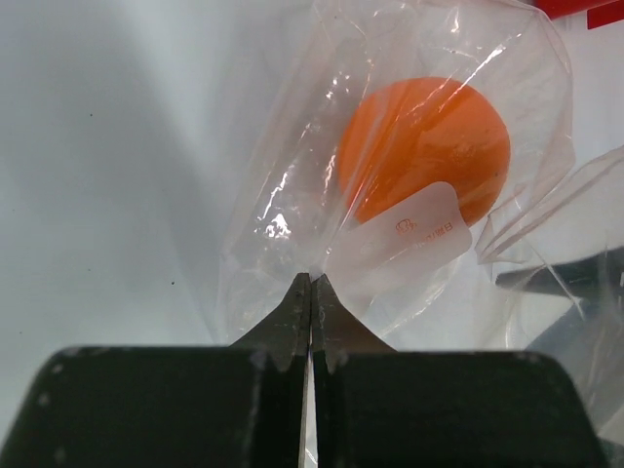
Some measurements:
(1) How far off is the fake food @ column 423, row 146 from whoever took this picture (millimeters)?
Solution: Roughly 178 mm.
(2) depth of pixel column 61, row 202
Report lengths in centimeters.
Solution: Roughly 15.3 cm.
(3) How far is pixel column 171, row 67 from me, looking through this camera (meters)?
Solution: Roughly 0.162 m.
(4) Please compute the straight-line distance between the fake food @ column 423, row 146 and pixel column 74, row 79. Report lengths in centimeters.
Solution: Roughly 15.0 cm.
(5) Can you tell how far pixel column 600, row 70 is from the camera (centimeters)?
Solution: Roughly 29.0 cm.
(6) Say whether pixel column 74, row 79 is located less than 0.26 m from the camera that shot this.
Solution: Yes.
